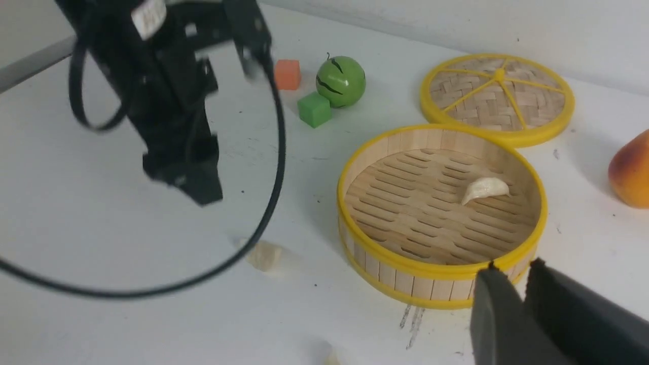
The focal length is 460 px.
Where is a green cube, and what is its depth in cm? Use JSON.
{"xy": [314, 107], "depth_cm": 66.6}
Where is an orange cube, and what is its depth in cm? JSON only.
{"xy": [287, 66], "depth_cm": 72.9}
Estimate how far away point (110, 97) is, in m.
0.784
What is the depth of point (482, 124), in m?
0.628
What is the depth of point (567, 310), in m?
0.089
